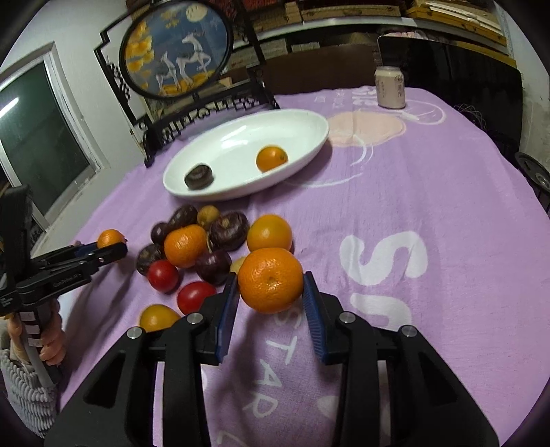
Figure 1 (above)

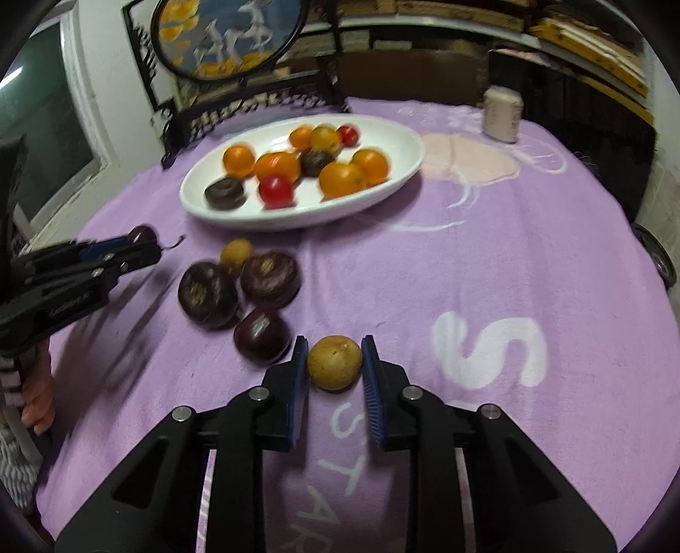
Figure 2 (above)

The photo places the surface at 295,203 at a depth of 22.0 centimeters.
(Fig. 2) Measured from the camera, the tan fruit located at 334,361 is 10.9 centimeters away.
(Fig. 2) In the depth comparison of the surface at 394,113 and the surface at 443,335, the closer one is the surface at 443,335.
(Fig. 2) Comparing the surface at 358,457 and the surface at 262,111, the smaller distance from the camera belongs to the surface at 358,457.
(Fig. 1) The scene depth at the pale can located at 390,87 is 30.5 centimeters.
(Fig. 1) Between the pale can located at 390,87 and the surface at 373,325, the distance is 42.4 centimeters.
